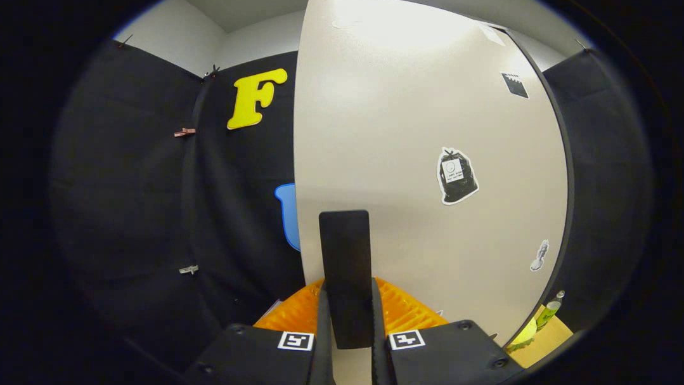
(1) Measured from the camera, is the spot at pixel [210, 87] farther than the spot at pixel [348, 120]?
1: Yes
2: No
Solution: 1
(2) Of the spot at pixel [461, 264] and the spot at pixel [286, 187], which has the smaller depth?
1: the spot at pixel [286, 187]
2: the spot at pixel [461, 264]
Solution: 2
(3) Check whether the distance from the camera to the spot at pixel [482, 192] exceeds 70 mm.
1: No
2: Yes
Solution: 2
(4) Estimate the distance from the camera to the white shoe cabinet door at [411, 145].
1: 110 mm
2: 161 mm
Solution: 2
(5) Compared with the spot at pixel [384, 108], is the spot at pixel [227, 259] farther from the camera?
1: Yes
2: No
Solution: 1
